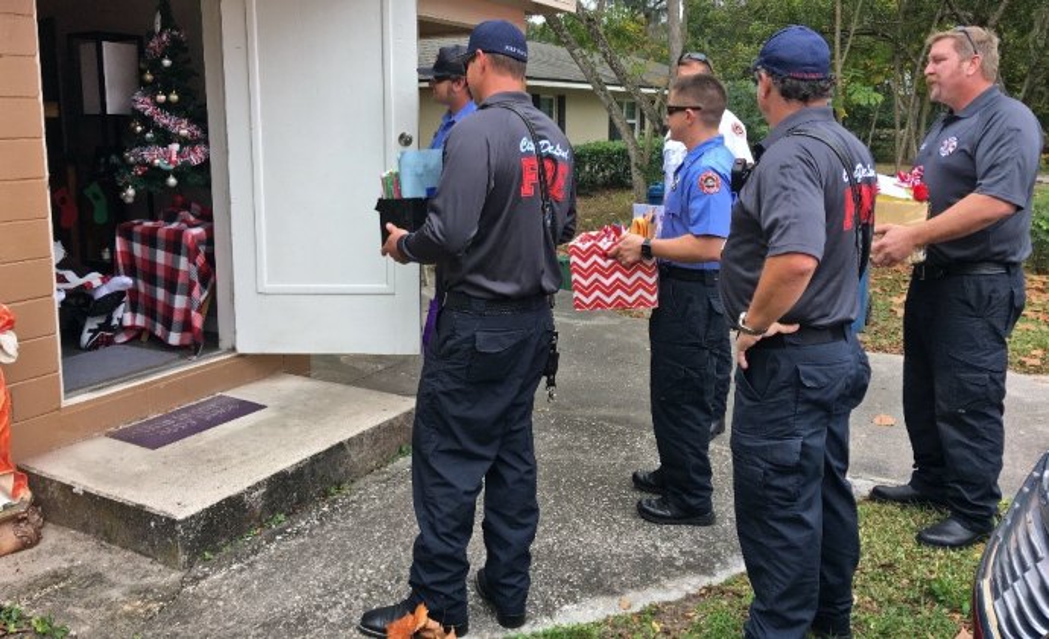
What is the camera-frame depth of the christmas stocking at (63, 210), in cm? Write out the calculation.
Edges: (61, 186), (68, 230)
True size across the view ≈ 30.9 cm
Size in the image = sqrt((68 - 61)^2 + (230 - 186)^2) = 45 px
Focal length ≈ 920 px
Depth = focal length * true size / size in the image = 920 * 30.9 / 45 = 631.7 cm
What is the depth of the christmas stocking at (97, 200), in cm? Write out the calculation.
Edges: (90, 182), (105, 224)
True size across the view ≈ 30.0 cm
Size in the image = sqrt((105 - 90)^2 + (224 - 182)^2) = 45 px
Depth = focal length * true size / size in the image = 920 * 30.0 / 45 = 613.3 cm
